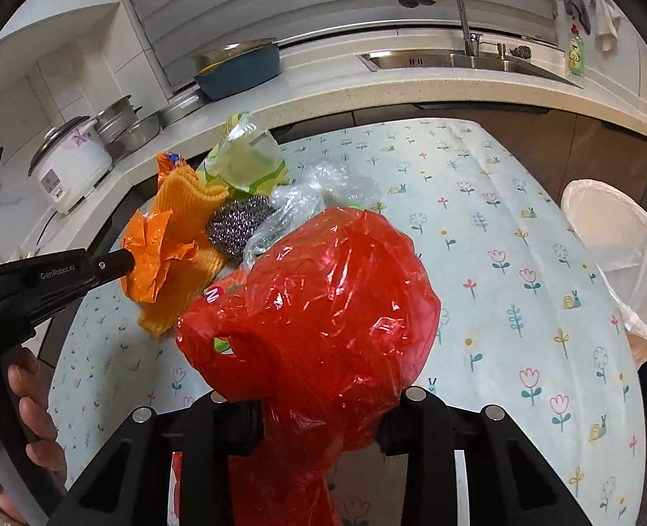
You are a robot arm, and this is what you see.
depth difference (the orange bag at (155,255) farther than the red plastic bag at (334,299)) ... 9.3 cm
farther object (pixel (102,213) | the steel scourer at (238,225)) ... pixel (102,213)
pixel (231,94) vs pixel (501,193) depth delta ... 42.0 cm
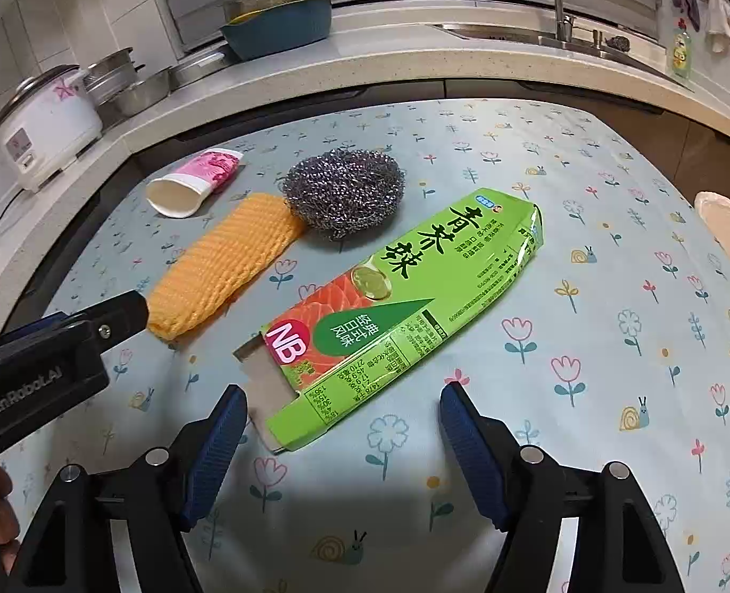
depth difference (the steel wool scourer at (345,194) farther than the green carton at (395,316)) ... 3.9 cm
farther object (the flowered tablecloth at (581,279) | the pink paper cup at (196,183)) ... the pink paper cup
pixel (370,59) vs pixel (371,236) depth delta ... 13.5 cm
